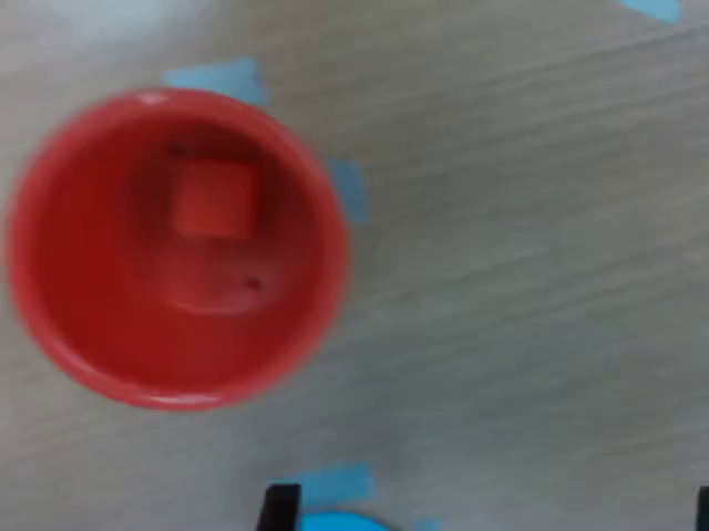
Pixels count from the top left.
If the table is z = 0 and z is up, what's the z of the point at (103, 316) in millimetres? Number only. 49
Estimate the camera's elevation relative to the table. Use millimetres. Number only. 260
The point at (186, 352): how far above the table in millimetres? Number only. 41
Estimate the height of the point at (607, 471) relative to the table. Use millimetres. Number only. 0
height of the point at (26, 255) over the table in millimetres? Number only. 74
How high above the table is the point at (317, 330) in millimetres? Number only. 75
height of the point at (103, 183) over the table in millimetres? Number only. 33
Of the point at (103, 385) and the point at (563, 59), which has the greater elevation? point at (103, 385)
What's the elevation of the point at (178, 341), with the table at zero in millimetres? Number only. 33
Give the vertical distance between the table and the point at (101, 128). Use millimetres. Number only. 75
